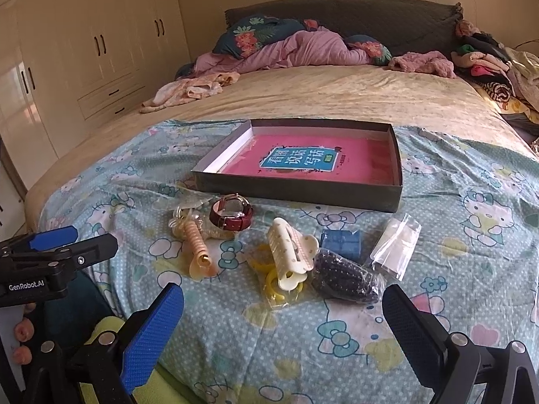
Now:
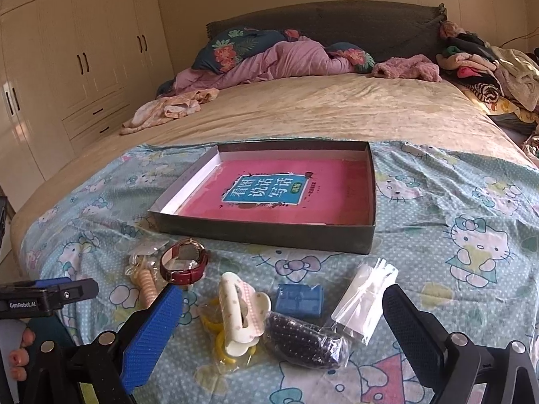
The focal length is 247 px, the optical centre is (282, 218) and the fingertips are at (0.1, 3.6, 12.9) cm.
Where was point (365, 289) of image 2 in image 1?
[396, 236]
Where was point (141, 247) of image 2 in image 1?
[184, 203]
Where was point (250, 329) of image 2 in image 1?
[303, 263]
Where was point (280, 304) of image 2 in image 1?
[325, 246]
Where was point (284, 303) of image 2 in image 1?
[329, 245]
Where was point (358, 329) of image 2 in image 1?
[392, 268]
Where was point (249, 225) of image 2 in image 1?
[291, 182]
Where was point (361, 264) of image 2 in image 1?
[391, 219]
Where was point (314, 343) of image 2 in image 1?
[358, 277]
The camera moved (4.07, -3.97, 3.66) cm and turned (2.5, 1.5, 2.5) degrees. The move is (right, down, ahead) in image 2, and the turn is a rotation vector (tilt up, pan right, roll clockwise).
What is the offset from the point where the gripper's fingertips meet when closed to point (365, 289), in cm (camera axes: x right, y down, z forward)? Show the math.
Match in image 1: (396, 236)
Lens distortion: too large to triangulate
Depth by eye ≈ 21.1 cm
Right of the camera ≈ 7.6 cm
Down from the camera ≈ 6.5 cm
From the fingertips = (right, down, depth) - fingertips = (7.6, 6.5, 21.1) - (0.1, 3.6, 12.9) = (7.5, 2.9, 8.2) cm
Between the fingers? no
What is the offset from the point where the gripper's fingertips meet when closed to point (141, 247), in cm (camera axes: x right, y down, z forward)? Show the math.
Match in image 1: (184, 203)
Lens distortion: too large to triangulate
Depth by eye ≈ 29.9 cm
Right of the camera ≈ -19.5 cm
Down from the camera ≈ 4.0 cm
From the fingertips = (right, down, depth) - fingertips = (-19.5, 4.0, 29.9) - (0.1, 3.6, 12.9) = (-19.6, 0.4, 17.0) cm
Between the fingers? no
